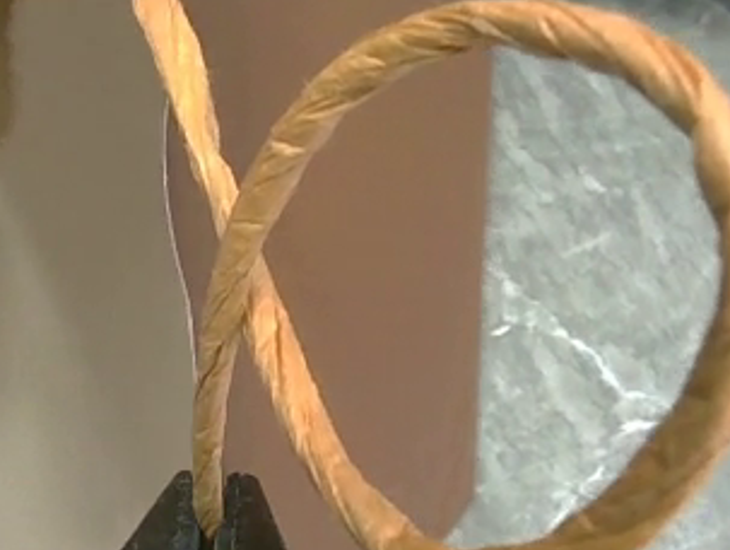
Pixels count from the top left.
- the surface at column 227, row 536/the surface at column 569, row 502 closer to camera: the surface at column 227, row 536
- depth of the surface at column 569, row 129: 474 millimetres
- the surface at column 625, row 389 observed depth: 486 millimetres
